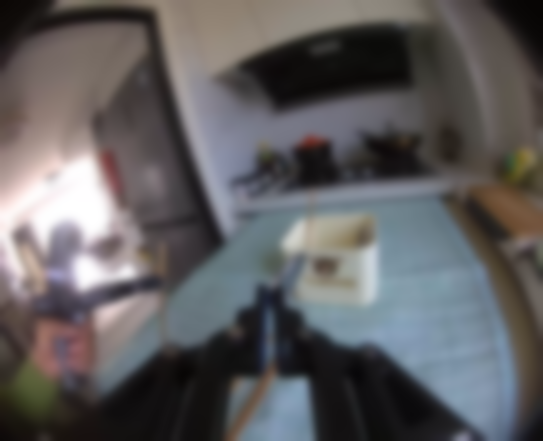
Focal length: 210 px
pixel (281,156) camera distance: 131.8 centimeters
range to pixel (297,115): 118.2 centimeters
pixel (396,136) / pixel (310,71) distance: 59.7 centimeters
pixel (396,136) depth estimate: 69.0 centimeters
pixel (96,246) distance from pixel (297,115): 541.1 centimeters
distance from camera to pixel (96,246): 394.3 centimeters
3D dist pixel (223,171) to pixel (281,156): 47.8 centimeters
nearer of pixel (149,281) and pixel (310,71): pixel (149,281)
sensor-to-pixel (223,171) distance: 101.7 centimeters
